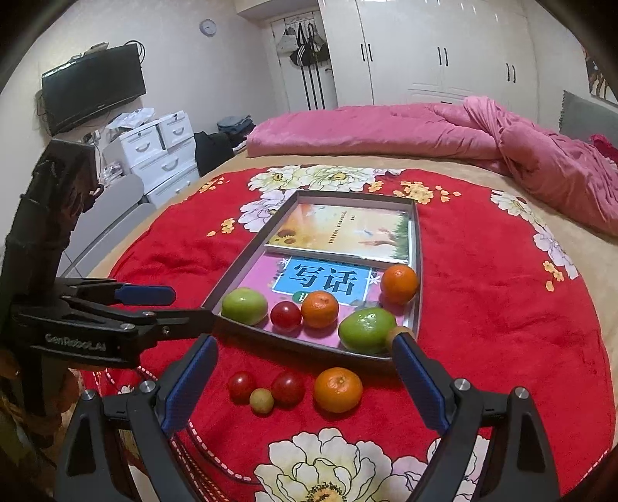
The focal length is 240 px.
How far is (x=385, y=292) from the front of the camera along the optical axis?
9.70 inches

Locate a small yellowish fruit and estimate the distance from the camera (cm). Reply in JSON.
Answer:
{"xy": [262, 401], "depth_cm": 18.6}

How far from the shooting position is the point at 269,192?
505mm

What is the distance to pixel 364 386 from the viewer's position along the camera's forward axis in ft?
0.631

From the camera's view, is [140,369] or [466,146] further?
[466,146]

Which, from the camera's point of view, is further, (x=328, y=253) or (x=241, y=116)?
(x=241, y=116)

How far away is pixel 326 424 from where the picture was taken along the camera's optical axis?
6.83 inches

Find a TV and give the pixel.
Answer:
(93, 93)

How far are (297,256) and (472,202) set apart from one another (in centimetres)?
35.4

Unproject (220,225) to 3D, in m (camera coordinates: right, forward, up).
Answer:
(-0.166, 0.430, 0.086)

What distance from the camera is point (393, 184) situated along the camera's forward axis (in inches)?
18.25

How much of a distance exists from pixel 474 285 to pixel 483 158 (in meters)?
0.614

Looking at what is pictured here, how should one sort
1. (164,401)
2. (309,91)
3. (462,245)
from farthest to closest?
(309,91) → (462,245) → (164,401)

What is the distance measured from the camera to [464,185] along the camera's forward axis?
0.418 metres

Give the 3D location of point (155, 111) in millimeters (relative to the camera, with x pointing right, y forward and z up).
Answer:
(-1211, 1291, 1276)

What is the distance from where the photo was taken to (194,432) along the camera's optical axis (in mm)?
171

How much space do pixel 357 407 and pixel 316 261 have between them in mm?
198

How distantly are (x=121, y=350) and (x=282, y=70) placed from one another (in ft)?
12.288

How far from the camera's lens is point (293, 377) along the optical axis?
196 mm
